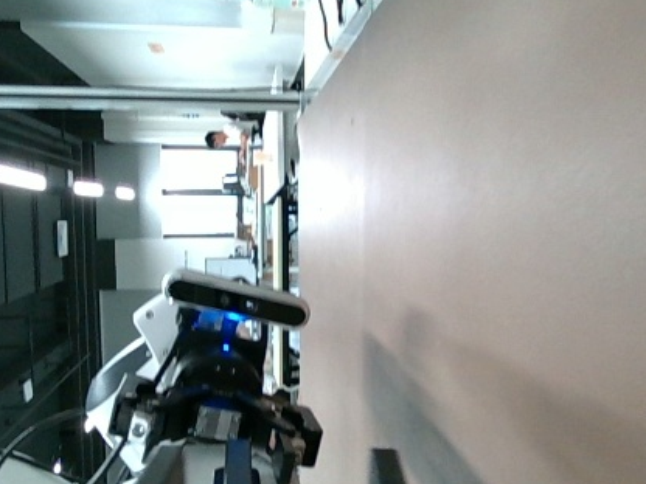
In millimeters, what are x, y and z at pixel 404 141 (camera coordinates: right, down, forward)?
(71, -87, 530)

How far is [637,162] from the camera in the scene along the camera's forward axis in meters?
0.219

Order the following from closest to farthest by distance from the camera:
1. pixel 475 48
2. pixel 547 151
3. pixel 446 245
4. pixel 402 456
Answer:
pixel 547 151
pixel 475 48
pixel 446 245
pixel 402 456

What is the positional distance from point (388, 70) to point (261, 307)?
28.1 cm

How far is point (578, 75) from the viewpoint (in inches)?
10.17

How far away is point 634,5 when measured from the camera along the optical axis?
22.1 centimetres

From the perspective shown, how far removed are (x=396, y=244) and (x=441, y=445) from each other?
0.195 meters

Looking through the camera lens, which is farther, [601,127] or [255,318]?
[255,318]

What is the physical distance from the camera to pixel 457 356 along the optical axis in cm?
40.3

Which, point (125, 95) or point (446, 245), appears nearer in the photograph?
point (446, 245)

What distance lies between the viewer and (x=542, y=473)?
0.942 ft

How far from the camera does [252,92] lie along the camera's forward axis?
1410mm

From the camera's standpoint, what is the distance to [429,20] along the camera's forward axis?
1.506 feet

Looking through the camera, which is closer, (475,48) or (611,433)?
(611,433)

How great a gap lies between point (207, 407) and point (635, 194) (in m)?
0.285

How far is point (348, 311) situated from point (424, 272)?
346mm

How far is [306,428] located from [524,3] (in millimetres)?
287

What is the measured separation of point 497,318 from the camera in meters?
0.340

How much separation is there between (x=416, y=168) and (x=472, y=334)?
6.74 inches

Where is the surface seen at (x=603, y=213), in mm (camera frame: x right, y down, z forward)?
(111, -11, 239)

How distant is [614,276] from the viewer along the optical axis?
0.232 metres

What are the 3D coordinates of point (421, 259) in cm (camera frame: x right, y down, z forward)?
(7.9, 1.5, 48.3)

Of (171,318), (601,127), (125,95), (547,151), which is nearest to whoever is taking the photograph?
(601,127)
